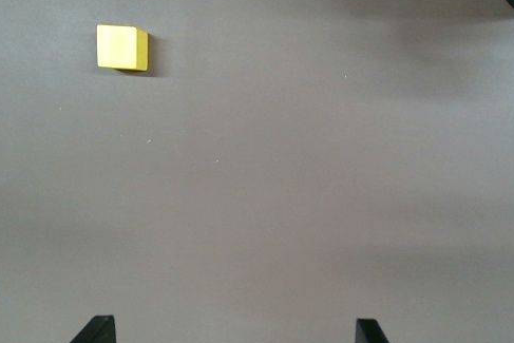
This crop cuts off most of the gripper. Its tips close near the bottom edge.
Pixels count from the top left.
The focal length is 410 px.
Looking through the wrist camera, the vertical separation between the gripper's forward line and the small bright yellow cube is 0.187 m up.
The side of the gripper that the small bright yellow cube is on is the left.
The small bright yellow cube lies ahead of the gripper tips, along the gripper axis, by 0.362 m.
